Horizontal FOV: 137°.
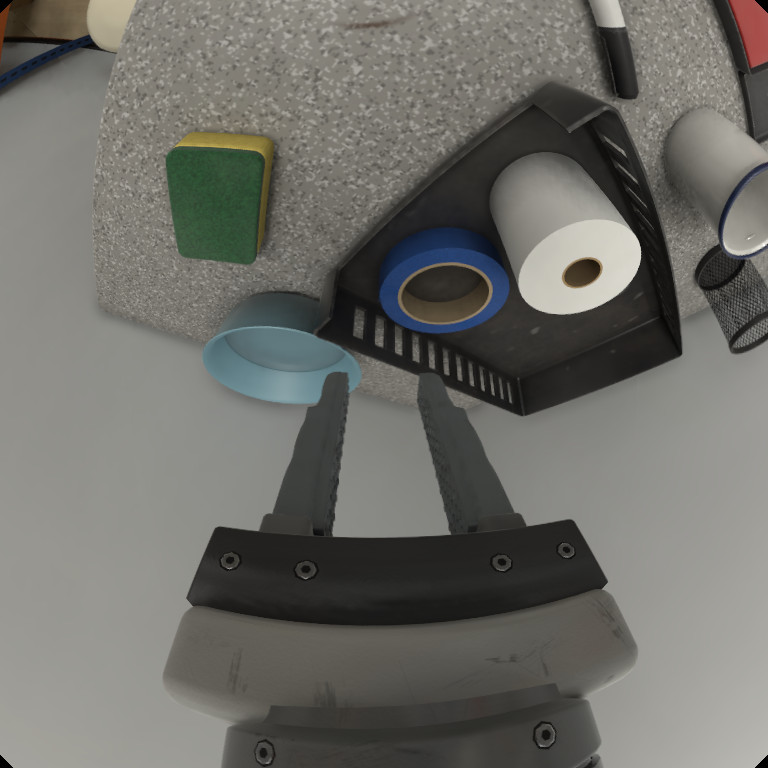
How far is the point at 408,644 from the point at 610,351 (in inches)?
17.53

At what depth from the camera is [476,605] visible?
45mm

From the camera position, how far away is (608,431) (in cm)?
37.8

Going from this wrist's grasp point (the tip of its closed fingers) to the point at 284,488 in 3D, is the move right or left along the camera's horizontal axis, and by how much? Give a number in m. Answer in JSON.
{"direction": "left", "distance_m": 0.028}

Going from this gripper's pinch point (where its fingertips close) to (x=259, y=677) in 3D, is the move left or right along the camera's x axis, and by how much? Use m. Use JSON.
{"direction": "left", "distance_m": 0.018}

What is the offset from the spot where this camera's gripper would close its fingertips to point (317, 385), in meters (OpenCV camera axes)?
(-0.084, 0.000, 0.232)

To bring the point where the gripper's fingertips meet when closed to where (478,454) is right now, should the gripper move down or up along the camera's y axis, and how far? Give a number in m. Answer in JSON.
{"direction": "down", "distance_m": 0.022}

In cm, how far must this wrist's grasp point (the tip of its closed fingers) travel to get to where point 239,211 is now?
14.7

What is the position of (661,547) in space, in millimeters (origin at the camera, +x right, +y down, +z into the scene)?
(356, 210, 265)

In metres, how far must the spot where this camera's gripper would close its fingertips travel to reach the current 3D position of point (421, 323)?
0.150

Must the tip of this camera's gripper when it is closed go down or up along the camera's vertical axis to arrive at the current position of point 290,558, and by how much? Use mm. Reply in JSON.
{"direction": "down", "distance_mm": 32}

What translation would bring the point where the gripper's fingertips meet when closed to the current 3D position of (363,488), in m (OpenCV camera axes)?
(-0.030, 0.154, 0.293)

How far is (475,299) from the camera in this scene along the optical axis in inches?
11.31

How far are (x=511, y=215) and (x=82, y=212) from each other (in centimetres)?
56.2

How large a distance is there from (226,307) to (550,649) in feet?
1.186

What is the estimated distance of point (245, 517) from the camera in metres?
0.338

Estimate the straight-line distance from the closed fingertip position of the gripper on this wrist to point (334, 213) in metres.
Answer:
0.143

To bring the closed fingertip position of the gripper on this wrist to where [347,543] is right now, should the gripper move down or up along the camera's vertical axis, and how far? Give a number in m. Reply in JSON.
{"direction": "down", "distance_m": 0.030}

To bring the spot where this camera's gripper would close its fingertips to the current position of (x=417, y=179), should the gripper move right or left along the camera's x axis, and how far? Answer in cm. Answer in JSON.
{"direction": "right", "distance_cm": 2.3}

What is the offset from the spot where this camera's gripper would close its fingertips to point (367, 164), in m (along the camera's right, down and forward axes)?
(-0.011, -0.147, 0.011)
